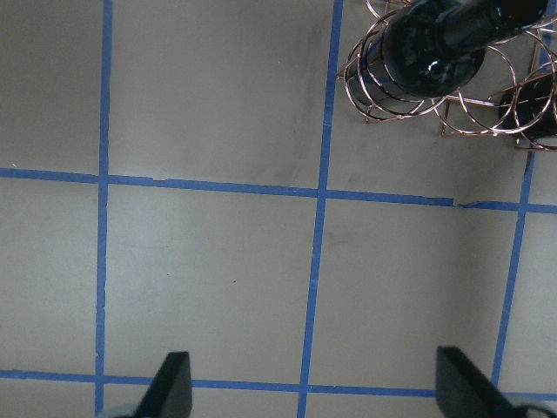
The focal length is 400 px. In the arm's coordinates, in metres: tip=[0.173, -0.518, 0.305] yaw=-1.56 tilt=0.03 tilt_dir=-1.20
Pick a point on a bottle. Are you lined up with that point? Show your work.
Bottle: at (428, 52)
Going straight down, the gripper lands at: (283, 238)
Error right in the picture ≈ 0.090 m
Error up in the picture ≈ 0.149 m
Picture right, in the arm's axes = (cos(yaw), sin(yaw)) = (cos(-1.56), sin(-1.56)) = (0.011, -1.000)
Picture up, in the arm's axes = (-sin(yaw), cos(yaw)) = (1.000, 0.011)
Move = error right × picture right + error up × picture up = 0.090 × (0.011, -1.000) + 0.149 × (1.000, 0.011) = (0.150, -0.088) m
Goal = tip + move = (0.173, -0.518) + (0.150, -0.088) = (0.323, -0.606) m
Distance to move = √(0.150² + (-0.088)²) = 0.174 m
Lined up (within 0.02 m)? 0.174 ≥ 0.02, so no
